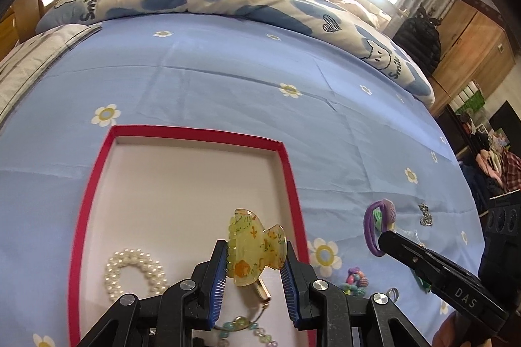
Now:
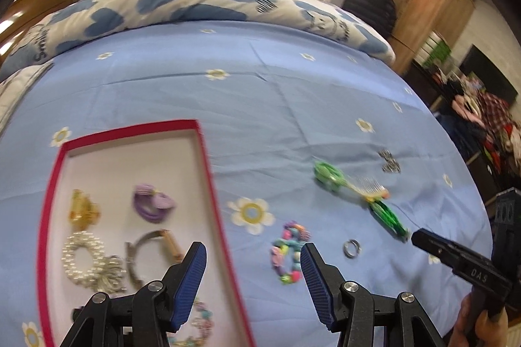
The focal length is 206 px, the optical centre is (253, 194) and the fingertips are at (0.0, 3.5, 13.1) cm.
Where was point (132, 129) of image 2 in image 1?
[204, 133]
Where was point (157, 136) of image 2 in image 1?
[233, 148]
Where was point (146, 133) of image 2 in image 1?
[220, 142]
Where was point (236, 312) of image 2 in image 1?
out of view
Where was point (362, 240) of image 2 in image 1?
[400, 288]
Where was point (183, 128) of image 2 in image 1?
[264, 148]
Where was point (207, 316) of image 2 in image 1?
out of view
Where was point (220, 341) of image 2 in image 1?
out of view
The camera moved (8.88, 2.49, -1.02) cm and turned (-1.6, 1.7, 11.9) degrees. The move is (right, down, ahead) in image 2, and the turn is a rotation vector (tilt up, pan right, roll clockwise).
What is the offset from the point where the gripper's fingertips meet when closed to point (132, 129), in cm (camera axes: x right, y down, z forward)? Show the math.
In image 1: (204, 133)
Lens distortion: too large to triangulate
Estimated depth: about 23.3 cm
Right of the camera: about -16.4 cm
Down from the camera: about -8.9 cm
From the fingertips = (right, down, depth) - fingertips = (-16.4, -8.9, 23.3) - (0.0, 3.5, 13.1) = (-16.4, -12.4, 10.2) cm
Between the fingers? no
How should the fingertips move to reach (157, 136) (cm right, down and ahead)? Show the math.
In image 1: (233, 148)
Lens distortion: too large to triangulate
Estimated depth: about 25.4 cm
Right of the camera: about -13.2 cm
Down from the camera: about -8.1 cm
From the fingertips = (right, down, depth) - fingertips = (-13.2, -8.1, 25.4) - (0.0, 3.5, 13.1) = (-13.2, -11.6, 12.3) cm
Between the fingers? no
